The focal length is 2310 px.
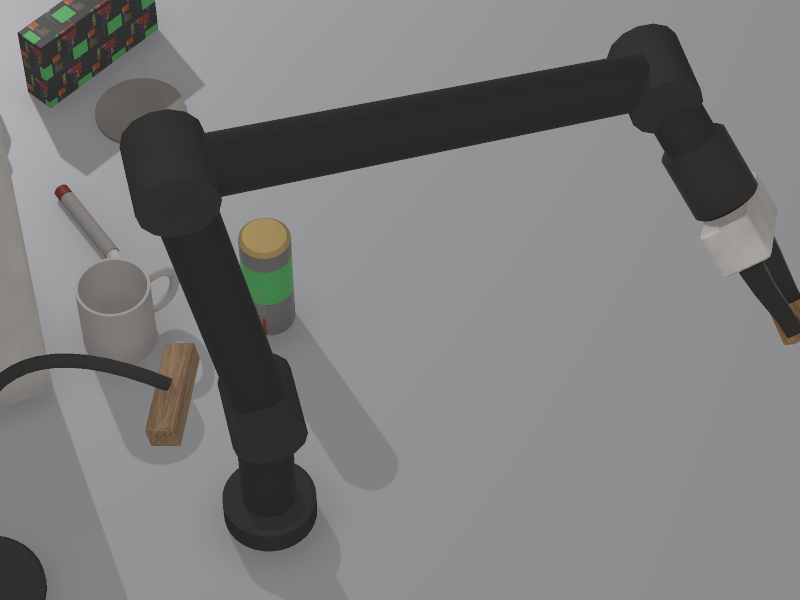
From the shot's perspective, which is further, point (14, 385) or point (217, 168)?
point (14, 385)

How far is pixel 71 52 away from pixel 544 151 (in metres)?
0.54

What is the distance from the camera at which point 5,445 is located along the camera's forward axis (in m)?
2.31

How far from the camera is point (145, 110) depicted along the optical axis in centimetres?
258.8

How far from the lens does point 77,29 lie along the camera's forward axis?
2553 mm

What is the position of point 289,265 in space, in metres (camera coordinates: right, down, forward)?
(-0.111, -0.035, 2.326)

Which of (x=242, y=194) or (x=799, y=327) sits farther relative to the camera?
(x=242, y=194)

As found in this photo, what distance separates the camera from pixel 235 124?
258.1 centimetres

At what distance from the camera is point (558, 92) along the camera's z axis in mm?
2046

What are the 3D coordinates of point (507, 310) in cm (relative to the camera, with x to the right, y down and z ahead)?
(11.3, 1.1, 241.7)

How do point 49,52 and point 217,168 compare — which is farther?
point 49,52

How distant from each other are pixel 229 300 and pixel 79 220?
57.1cm

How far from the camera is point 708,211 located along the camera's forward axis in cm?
215.8

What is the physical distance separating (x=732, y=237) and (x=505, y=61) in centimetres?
58.2

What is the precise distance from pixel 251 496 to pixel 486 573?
0.24 m

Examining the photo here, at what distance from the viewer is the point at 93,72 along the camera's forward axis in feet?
8.60

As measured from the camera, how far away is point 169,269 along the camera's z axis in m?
2.36
